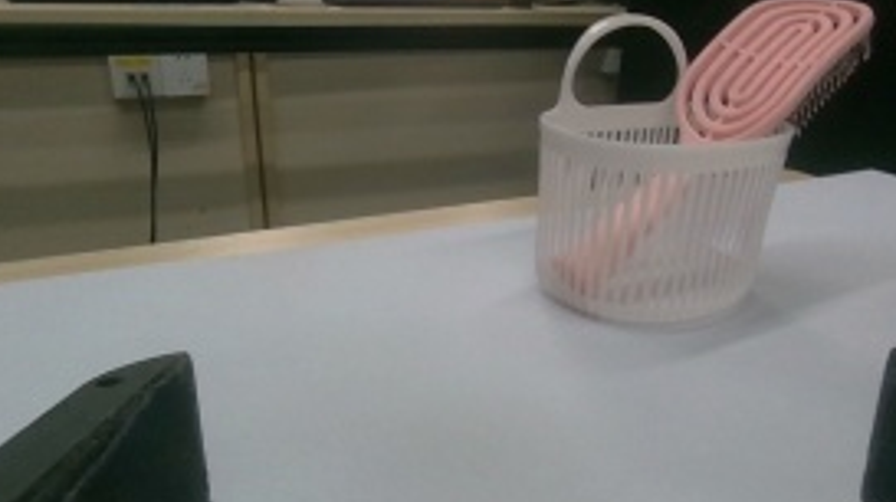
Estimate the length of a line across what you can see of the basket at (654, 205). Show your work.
Real size ≈ 11.8 cm
Edge pixels: (542, 144), (770, 207)
Size in the image = √((770 - 542)² + (207 - 144)²) = 237 px
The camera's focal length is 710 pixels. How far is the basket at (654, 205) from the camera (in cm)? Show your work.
Depth = focal length · real size / size in the image = 710 · 11.8 / 237 = 35.4 cm
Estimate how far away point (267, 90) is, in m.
1.412
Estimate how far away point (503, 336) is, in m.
0.348
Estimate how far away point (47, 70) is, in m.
1.208
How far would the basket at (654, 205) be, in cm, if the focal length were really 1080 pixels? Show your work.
Depth = focal length · real size / size in the image = 1080 · 11.8 / 237 = 53.8 cm
